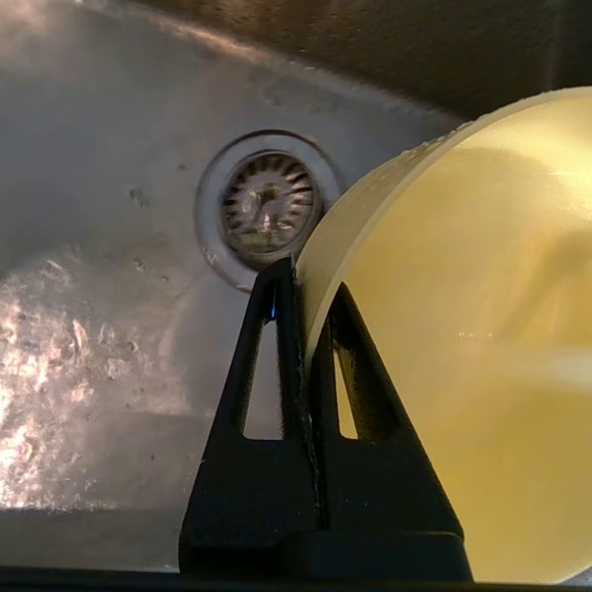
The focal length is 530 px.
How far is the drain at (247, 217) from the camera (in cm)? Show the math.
Physical span ≈ 11.0 cm
Edges: (212, 266), (304, 139)
Span in the image = sqrt((304 - 212)^2 + (266 - 139)^2) = 157 px
Distance from the camera = focal length * physical span / span in the image = 530 * 11.0 / 157 = 37.1 cm
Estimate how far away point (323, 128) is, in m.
0.374
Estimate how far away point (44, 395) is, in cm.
33.1
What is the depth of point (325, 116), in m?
0.372
